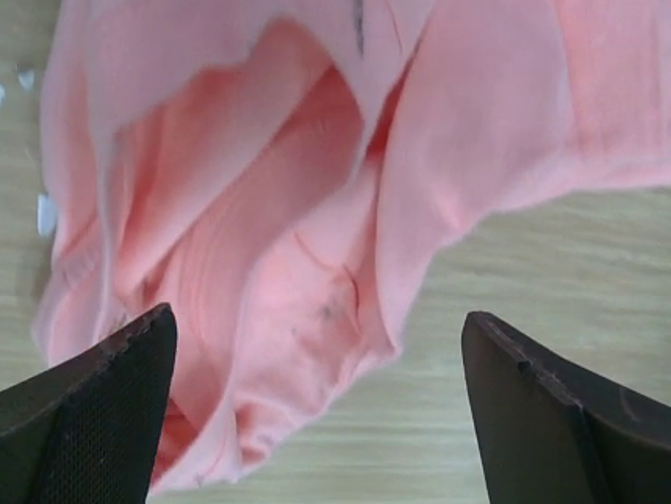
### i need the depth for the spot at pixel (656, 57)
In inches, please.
Close to 6.9in.

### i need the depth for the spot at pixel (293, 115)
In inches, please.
Close to 6.7in.

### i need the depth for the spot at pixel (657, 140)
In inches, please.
Close to 7.6in.

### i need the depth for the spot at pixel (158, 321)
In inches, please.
Close to 5.4in.

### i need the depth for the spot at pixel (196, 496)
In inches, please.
Close to 11.4in.

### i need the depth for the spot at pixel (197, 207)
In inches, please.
Close to 7.1in.

